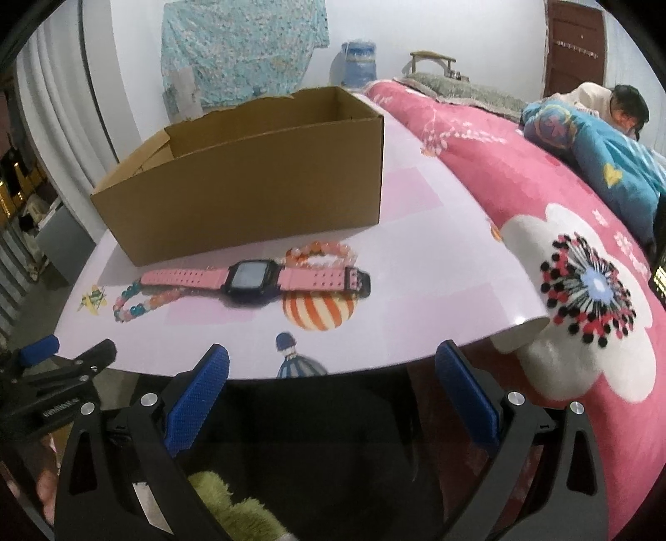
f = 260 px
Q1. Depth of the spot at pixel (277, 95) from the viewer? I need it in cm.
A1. 32.0 cm

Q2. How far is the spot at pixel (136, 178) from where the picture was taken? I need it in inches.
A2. 7.0 in

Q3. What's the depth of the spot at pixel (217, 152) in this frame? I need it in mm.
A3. 183 mm

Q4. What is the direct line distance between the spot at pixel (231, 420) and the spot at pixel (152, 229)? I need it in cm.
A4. 20.9 cm

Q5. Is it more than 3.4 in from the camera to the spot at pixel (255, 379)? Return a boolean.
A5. True

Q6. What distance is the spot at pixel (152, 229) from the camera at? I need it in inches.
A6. 8.9 in

